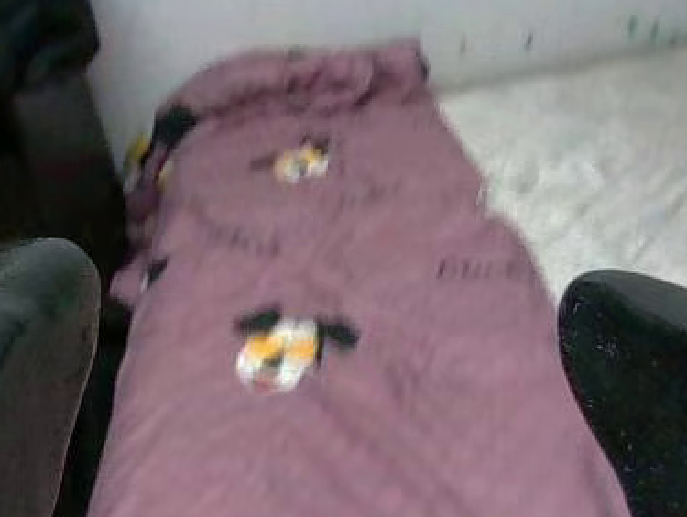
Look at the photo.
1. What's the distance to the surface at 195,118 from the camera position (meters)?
1.270
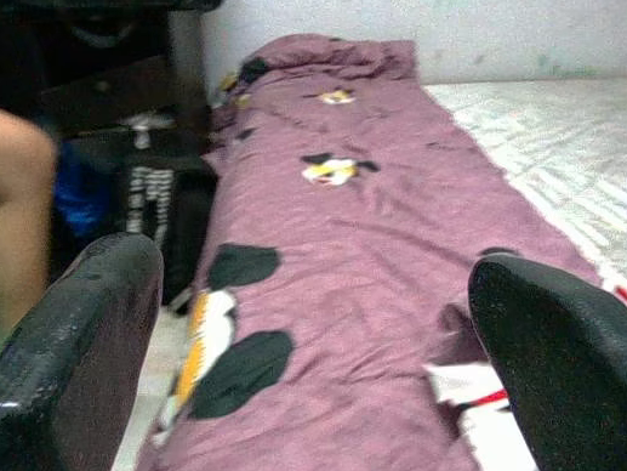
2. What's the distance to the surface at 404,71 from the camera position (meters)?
1.337
